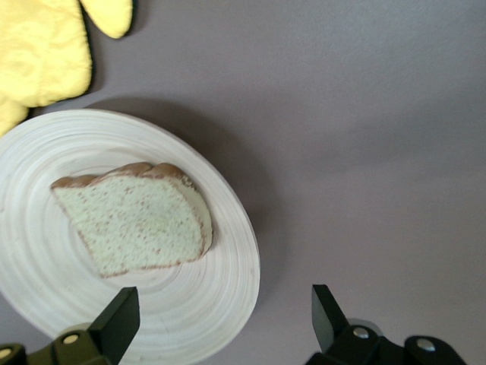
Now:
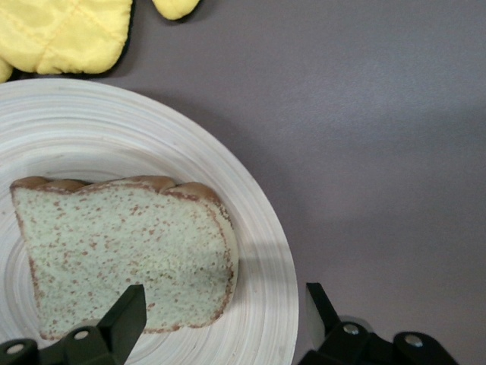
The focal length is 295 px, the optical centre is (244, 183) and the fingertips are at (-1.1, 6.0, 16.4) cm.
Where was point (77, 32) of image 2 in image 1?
[54, 70]
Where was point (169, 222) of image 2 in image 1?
[151, 195]
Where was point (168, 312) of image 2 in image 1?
[170, 254]
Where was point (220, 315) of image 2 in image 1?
[204, 252]
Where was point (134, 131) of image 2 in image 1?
[111, 136]
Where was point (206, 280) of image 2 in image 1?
[186, 230]
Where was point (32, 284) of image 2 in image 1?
[84, 245]
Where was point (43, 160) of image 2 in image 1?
[65, 165]
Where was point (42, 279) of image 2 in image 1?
[89, 242]
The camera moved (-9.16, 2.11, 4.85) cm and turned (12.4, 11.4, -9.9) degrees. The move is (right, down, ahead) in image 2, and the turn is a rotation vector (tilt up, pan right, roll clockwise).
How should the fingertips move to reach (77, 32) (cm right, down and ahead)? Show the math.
Match in image 1: (54, 70)
Lens distortion: small
Without the rotation = (54, 70) rotated by (-12.4, -11.4, 9.9) degrees = (-3, 89)
Shift in x = -3 − 77 = -80 px
Pixels from centre = -3 − 244 = -247 px
Depth = (focal length × move right − pixels from centre × move ahead) ÷ shift = (295 × (-9.16) − (-247) × 4.85) ÷ (-80) = (-2702.2 − (-1197.95)) ÷ (-80) = -1504.25 ÷ (-80) = 18.8 cm
Right of the camera ≈ -10.8 cm
Down from the camera ≈ -9.8 cm
Offset = (right, down, depth) − fingertips = (-10.8, -9.8, 18.8) − (-1.1, 6.0, 16.4) = (-9.7, -15.8, 2.4) cm
Between the fingers? no
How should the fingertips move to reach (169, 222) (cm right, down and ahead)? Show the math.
Match in image 1: (151, 195)
Lens distortion: small
Without the rotation = (151, 195) rotated by (-12.4, -11.4, 9.9) degrees = (71, 241)
Shift in x = 71 − 169 = -98 px
Pixels from centre = 71 − 244 = -173 px
Depth = (focal length × move right − pixels from centre × move ahead) ÷ shift = (295 × (-9.16) − (-173) × 4.85) ÷ (-98) = (-2702.2 − (-839.05)) ÷ (-98) = -1863.15 ÷ (-98) = 19.0 cm
Right of the camera = (x − centre x) × depth ÷ focal length = (169 − 244) × 19.0 ÷ 295 = -4.8 cm
Down from the camera = (y − centre y) × depth ÷ focal length = (222 − 183) × 19.0 ÷ 295 = 2.5 cm
Offset = (right, down, depth) − fingertips = (-4.8, 2.5, 19.0) − (-1.1, 6.0, 16.4) = (-3.7, -3.5, 2.6) cm
Between the fingers? no
